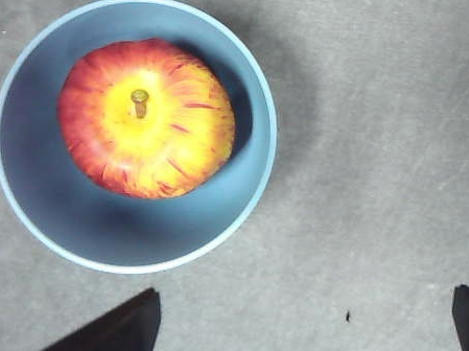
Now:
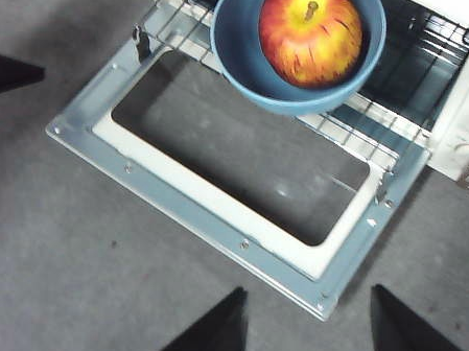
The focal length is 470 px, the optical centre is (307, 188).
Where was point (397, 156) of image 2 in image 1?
out of view
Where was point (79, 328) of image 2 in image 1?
out of view
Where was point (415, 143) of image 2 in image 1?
out of view
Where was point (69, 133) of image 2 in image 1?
out of view
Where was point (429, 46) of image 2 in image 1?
out of view
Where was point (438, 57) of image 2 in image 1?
out of view
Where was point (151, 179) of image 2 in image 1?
out of view
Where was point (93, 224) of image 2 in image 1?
out of view
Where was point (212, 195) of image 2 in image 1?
out of view
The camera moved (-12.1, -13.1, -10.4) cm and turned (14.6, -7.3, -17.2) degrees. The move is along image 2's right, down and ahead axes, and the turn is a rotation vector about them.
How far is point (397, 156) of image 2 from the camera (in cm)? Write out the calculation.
Match in image 1: out of view, so can't triangulate
Depth ≈ 39.8 cm
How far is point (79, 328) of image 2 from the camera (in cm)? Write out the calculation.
Match in image 1: out of view, so can't triangulate
Depth ≈ 39.3 cm
